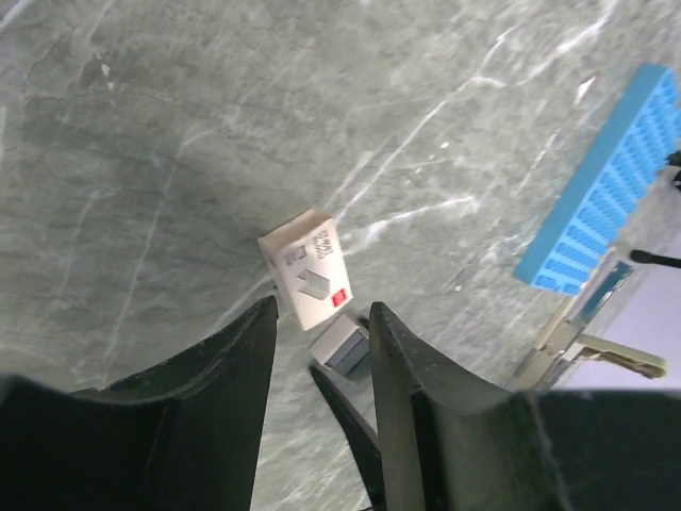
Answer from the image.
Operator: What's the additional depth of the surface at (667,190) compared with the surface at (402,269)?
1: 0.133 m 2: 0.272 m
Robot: 2: 0.272 m
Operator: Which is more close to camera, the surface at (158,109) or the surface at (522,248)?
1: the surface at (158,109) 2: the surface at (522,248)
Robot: 1: the surface at (158,109)
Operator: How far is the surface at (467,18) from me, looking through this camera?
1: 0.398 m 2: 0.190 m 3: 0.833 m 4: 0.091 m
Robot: 2: 0.190 m
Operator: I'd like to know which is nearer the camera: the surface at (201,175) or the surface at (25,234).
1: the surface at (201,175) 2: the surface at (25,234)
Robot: 2: the surface at (25,234)
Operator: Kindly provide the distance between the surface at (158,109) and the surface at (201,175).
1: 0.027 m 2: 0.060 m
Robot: 1: 0.027 m
